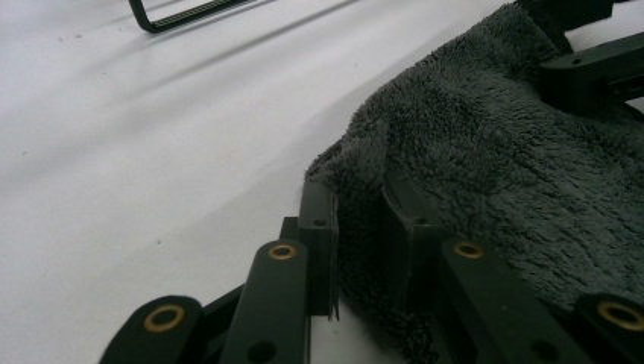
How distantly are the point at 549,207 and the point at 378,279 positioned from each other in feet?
0.189

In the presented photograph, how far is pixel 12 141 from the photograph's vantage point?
0.353 ft

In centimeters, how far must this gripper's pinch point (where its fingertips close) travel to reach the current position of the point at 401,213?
3.9

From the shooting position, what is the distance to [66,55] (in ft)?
0.413

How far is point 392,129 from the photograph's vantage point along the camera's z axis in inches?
3.95

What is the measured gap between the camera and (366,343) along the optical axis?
95 mm

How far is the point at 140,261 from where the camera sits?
0.099 metres

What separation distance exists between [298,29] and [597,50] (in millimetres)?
118

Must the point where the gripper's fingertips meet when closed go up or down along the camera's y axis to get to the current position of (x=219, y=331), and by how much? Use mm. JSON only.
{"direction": "down", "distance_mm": 20}

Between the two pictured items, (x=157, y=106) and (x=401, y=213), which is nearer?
(x=401, y=213)

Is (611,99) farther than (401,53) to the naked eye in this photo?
No

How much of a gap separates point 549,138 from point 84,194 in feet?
0.514

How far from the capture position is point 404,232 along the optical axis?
0.232 feet

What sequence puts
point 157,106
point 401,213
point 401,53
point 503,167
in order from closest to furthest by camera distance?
point 401,213
point 503,167
point 157,106
point 401,53

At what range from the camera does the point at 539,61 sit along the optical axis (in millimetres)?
130

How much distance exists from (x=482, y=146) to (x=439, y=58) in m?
0.039

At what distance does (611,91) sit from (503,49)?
0.128 ft

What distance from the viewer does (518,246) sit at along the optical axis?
0.302ft

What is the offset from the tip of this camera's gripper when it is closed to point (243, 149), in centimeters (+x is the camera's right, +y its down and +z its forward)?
(-3.9, -2.0, 0.9)

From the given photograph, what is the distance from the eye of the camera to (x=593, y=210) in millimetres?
102

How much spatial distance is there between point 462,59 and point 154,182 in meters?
0.120

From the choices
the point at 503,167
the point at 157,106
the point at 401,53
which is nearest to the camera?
the point at 503,167

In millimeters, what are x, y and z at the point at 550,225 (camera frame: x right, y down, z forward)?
(67, 13, 96)

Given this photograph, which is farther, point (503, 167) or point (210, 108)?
point (210, 108)

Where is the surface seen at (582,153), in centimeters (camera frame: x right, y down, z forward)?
(9.1, -1.0, 11.5)

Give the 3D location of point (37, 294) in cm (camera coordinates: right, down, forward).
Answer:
(-7.9, 3.1, 9.0)

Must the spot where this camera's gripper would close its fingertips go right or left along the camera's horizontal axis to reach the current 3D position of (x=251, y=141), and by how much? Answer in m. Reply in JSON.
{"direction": "left", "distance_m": 0.036}
